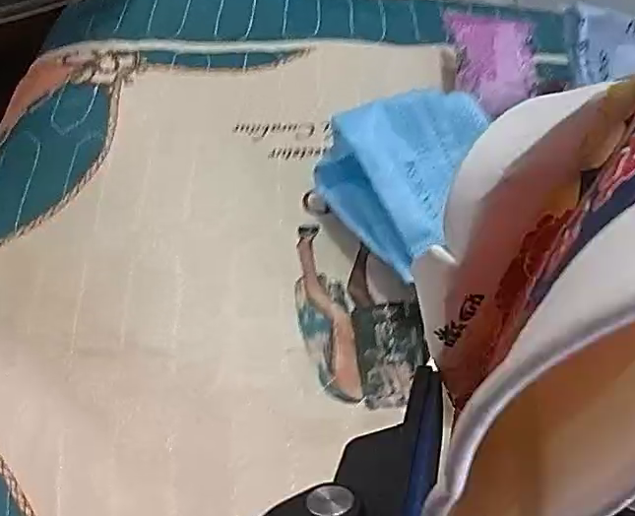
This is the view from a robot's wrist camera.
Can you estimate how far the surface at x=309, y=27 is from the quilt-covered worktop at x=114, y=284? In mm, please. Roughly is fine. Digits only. 182
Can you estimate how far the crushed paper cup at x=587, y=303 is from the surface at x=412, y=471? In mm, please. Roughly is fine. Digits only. 42
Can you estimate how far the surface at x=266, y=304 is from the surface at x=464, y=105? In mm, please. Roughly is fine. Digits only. 107
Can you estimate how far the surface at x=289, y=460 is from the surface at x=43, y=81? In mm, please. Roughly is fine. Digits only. 229
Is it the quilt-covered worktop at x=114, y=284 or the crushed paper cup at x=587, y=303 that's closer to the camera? crushed paper cup
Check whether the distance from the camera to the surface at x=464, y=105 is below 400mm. yes
